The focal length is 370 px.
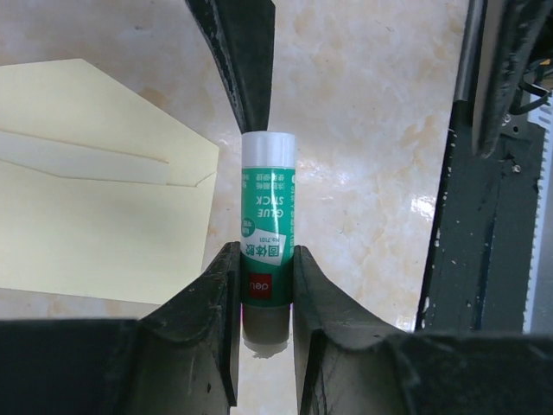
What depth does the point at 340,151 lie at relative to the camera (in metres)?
0.339

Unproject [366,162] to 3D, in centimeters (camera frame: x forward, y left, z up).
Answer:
(34.7, -8.3, 4.1)

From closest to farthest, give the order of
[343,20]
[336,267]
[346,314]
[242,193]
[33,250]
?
[346,314] → [242,193] → [33,250] → [336,267] → [343,20]

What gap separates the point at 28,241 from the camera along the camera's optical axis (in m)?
0.257

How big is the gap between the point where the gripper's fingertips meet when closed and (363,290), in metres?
0.210

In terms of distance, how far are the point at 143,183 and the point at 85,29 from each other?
127 mm

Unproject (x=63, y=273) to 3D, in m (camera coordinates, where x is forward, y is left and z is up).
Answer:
(0.262, 0.153, -0.047)

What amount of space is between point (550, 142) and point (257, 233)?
0.431 metres

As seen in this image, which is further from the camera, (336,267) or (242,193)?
(336,267)

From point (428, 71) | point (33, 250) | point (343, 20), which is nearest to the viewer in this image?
point (33, 250)

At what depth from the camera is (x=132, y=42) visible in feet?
0.955

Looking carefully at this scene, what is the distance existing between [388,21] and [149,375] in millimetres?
403

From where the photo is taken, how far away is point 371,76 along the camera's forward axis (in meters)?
0.357

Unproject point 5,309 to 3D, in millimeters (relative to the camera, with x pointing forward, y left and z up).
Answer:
(249, 187, -70)

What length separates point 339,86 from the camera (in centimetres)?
34.5

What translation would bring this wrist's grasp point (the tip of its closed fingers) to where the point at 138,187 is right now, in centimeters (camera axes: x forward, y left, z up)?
(13.3, 10.1, 3.5)

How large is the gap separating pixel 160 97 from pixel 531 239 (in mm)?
392

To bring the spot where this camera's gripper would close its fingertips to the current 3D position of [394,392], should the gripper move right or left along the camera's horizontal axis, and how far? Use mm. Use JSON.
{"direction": "right", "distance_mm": 17}

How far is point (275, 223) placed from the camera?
12.6cm

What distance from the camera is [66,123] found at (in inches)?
10.63

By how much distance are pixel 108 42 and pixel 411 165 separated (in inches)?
11.26

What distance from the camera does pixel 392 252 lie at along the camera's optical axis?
348 mm

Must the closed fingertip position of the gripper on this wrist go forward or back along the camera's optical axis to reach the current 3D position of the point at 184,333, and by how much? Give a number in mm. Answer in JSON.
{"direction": "back", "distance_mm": 82}

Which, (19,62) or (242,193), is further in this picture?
(19,62)

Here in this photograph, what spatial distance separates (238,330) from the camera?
127 mm

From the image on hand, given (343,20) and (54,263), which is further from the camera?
(343,20)

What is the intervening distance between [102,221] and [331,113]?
0.214 m
